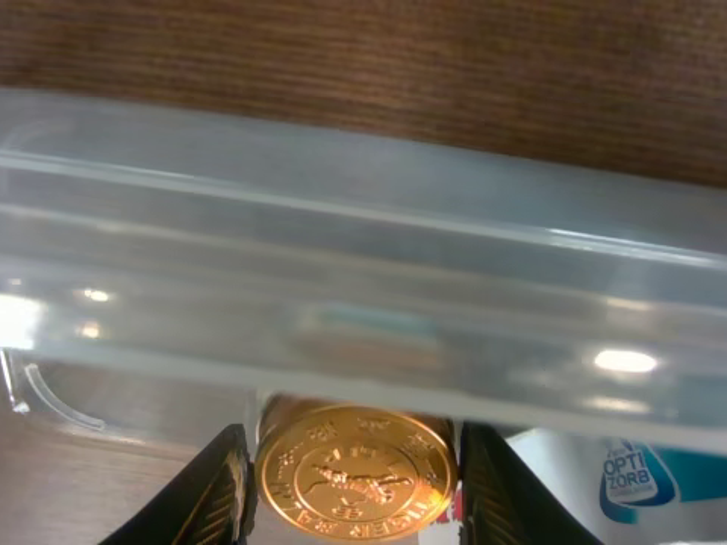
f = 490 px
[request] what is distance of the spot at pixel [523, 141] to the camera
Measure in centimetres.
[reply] 12.2
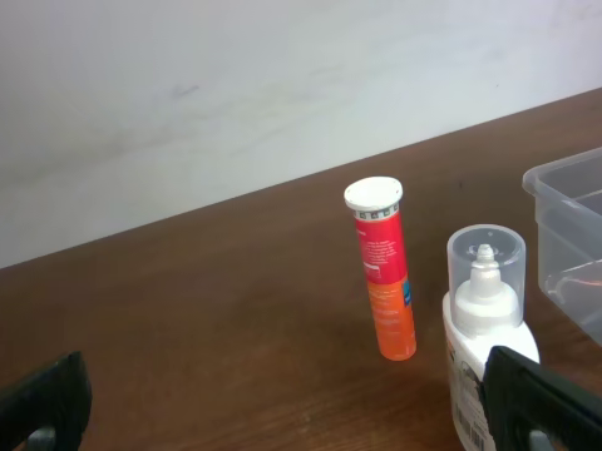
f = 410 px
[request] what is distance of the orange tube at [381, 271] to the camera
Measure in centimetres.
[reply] 25.7
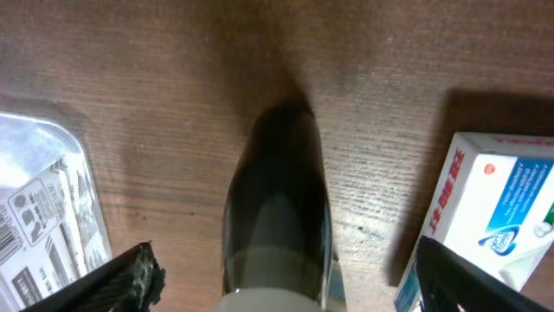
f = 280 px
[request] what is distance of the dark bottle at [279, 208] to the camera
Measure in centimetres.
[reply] 8.1
